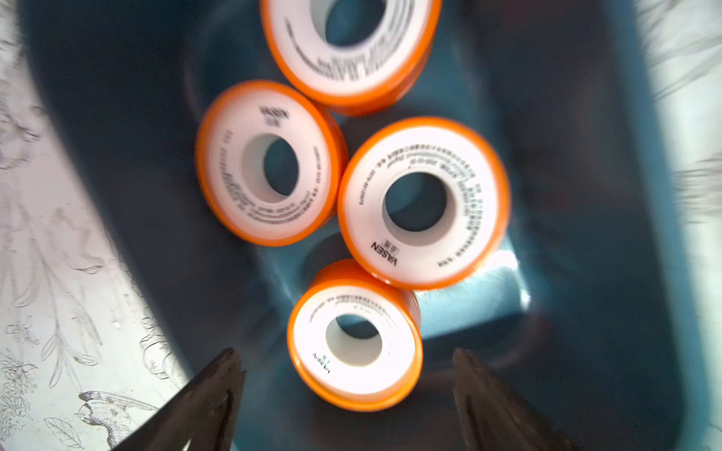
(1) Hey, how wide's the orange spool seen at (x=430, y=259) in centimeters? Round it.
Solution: Approximately 7 cm.
